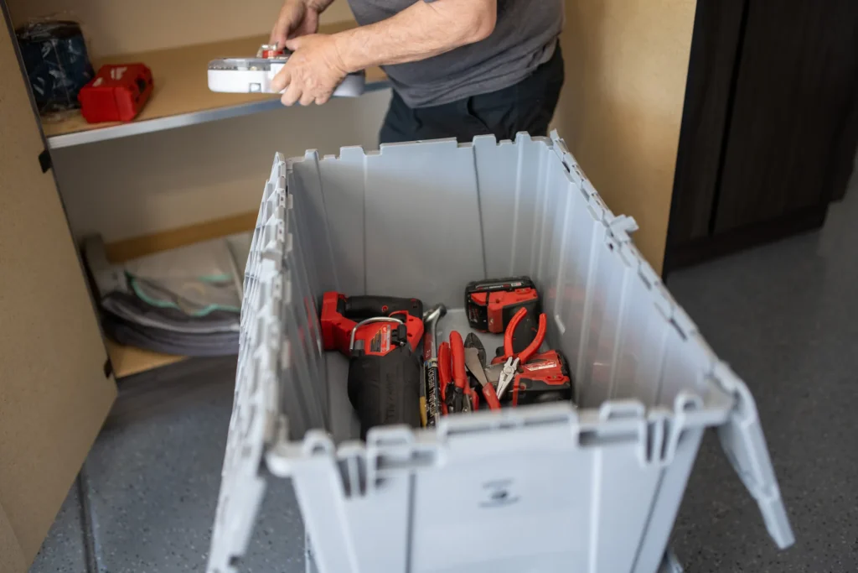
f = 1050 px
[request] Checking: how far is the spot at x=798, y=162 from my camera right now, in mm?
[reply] 2832 mm
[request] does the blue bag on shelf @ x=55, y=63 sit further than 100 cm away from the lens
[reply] yes
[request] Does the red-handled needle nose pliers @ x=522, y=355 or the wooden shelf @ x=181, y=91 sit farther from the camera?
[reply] the wooden shelf
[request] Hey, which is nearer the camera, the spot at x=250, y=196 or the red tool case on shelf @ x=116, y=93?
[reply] the red tool case on shelf @ x=116, y=93
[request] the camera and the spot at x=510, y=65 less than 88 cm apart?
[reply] no
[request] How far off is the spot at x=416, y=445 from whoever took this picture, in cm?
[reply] 130.8 cm
